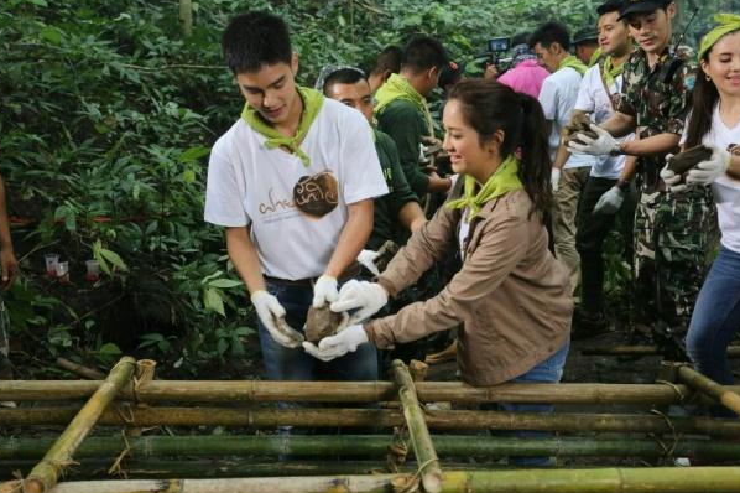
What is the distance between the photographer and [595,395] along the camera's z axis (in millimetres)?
2395

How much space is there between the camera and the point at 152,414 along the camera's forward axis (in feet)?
7.82

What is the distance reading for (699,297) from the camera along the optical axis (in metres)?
2.85

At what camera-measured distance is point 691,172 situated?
2.69 metres

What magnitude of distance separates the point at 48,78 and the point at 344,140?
357 cm

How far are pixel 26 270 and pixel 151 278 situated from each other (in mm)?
684

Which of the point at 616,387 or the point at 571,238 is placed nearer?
the point at 616,387

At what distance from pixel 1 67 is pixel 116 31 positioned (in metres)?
1.70

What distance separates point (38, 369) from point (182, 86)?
336 centimetres

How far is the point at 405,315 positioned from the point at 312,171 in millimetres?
572

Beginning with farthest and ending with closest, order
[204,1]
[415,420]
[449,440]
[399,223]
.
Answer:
[204,1]
[399,223]
[449,440]
[415,420]

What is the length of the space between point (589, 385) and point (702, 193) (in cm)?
149

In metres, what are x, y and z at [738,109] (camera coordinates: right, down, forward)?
(1.31, -0.48, 2.82)

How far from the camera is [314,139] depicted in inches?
98.5

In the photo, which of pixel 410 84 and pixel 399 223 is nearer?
pixel 399 223

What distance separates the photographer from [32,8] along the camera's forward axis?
20.5ft

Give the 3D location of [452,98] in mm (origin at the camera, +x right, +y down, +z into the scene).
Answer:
(245, -440, 2359)

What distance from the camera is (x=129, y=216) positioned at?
4.47m

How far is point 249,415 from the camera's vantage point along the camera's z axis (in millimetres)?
2404

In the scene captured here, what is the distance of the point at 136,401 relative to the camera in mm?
2355

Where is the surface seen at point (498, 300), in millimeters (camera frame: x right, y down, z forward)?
(383, 161, 2373)

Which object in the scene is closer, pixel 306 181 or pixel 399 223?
pixel 306 181

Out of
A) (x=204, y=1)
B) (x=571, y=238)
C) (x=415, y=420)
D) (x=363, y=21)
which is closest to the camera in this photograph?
(x=415, y=420)
